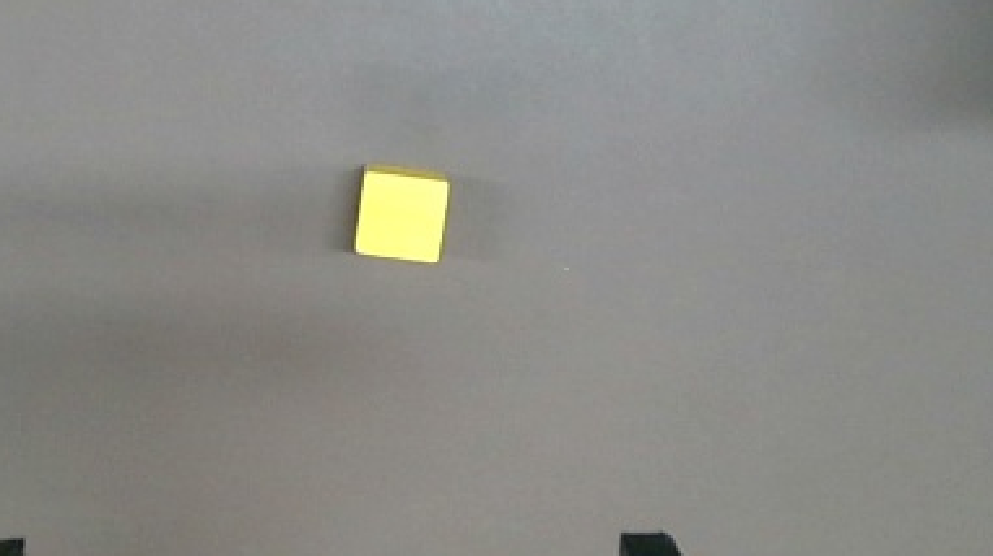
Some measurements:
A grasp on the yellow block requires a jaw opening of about 55 mm.
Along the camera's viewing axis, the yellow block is 590 mm out.
